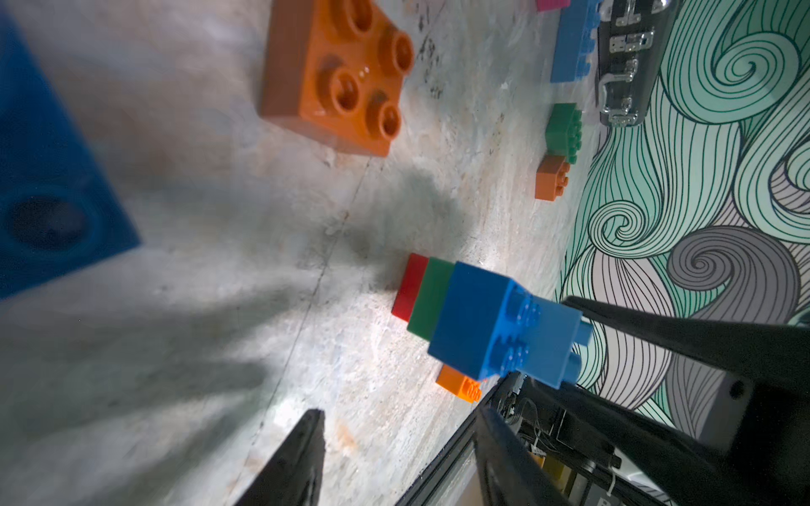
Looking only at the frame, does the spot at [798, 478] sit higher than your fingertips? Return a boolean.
false
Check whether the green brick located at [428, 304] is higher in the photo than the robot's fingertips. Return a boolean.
true
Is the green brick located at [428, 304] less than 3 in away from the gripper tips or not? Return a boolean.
true
